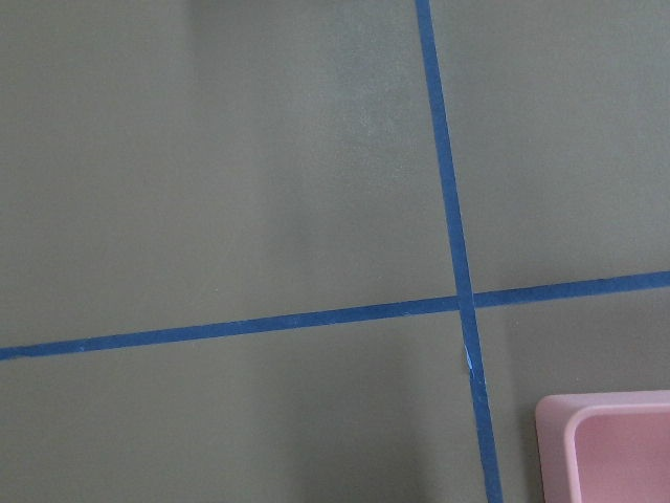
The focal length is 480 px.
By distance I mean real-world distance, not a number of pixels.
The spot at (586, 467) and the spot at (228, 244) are 0.283 m apart.
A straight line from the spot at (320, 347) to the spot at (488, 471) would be 0.135 m long.
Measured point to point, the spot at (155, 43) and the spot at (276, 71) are 0.111 m apart.
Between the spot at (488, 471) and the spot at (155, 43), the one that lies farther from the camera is the spot at (155, 43).
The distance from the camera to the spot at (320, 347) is 0.342 m.
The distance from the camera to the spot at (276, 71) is 0.379 m.
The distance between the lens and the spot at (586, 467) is 0.302 m.
